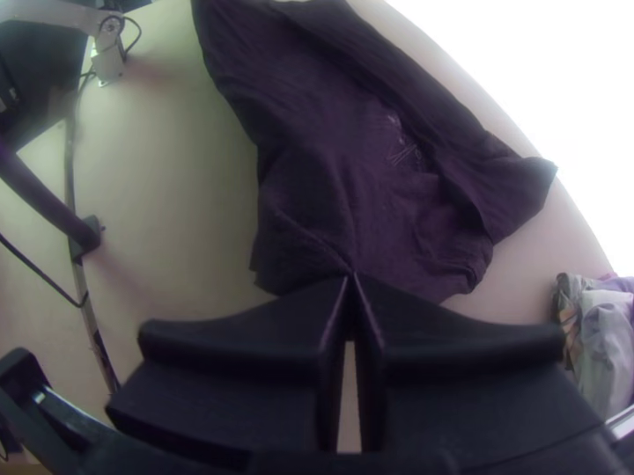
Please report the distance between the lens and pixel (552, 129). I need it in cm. 47.3
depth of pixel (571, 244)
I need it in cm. 38.6
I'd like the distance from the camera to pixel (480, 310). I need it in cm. 32.7
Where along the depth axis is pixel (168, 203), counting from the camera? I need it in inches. 13.3
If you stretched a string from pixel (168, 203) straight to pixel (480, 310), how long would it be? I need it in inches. 15.8
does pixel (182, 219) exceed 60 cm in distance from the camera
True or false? False.
